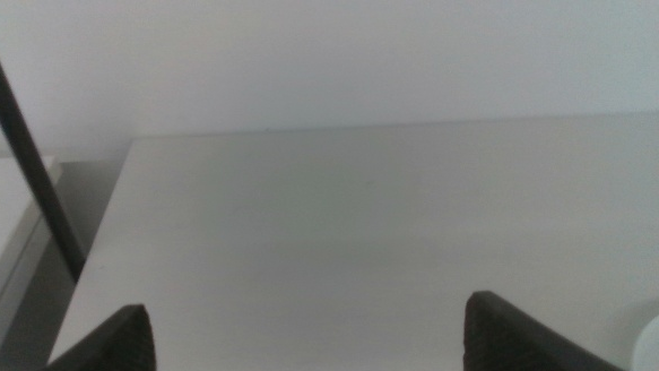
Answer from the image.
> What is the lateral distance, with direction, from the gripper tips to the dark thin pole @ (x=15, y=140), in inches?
left: 8.5 in
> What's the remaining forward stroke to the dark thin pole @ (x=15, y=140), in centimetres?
28.1 cm
